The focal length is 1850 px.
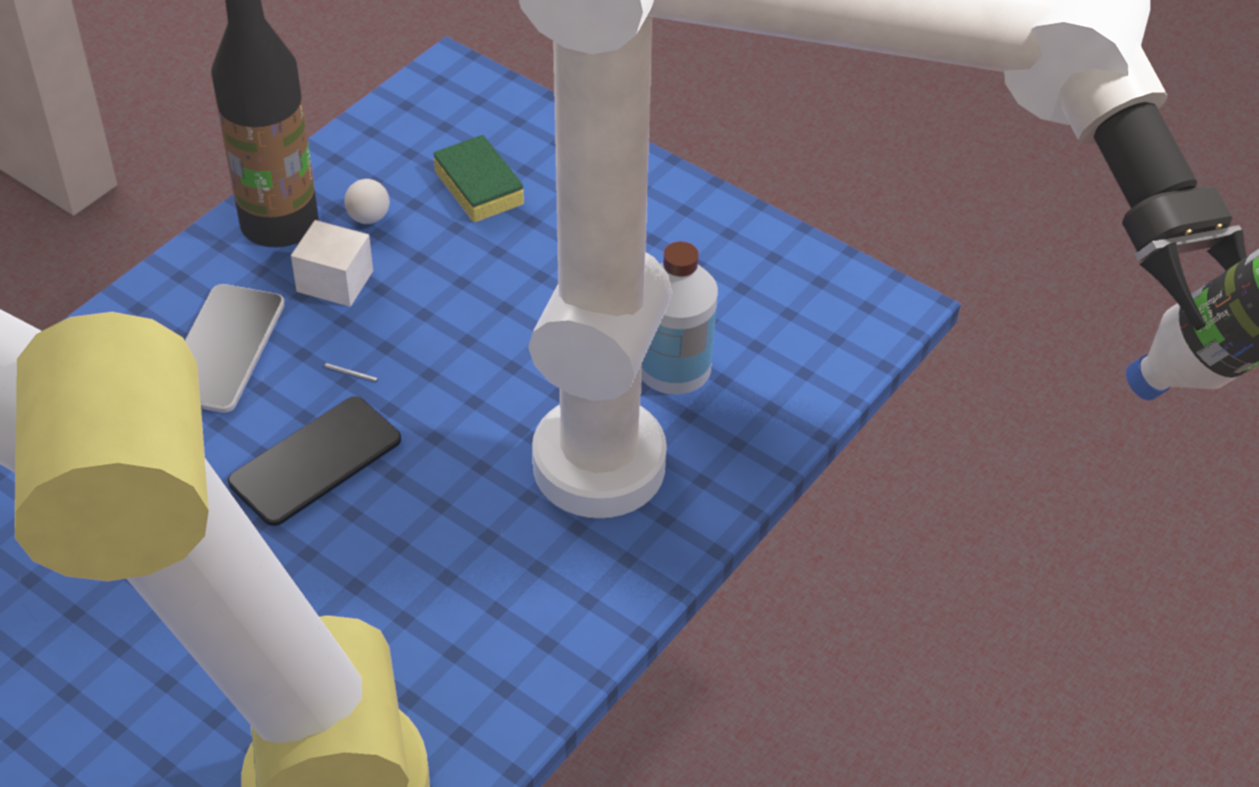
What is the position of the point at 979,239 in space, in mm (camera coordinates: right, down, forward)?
(548, -241, 2896)

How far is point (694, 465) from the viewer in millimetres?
1601

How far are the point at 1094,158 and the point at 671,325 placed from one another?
64.74 inches

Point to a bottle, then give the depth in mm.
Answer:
(1208, 344), 1226 mm

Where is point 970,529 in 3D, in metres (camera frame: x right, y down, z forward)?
(0.465, 0.186, 2.520)

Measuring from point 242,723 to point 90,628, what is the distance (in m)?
0.158

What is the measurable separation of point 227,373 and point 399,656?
340 millimetres

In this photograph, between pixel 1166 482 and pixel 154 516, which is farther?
pixel 1166 482

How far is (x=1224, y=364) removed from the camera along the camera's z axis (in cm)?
123.0

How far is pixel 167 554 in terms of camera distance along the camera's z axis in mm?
1045

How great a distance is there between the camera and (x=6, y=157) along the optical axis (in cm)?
290.3

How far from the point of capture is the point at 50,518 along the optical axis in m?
1.002

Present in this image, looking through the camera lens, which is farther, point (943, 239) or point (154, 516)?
point (943, 239)

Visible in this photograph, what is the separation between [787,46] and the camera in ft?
10.503

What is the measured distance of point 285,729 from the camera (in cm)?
123.7

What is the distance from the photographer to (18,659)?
4.778 feet

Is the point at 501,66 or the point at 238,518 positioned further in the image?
the point at 501,66

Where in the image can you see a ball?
(367,201)

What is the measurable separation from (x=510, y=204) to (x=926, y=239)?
1.237 m
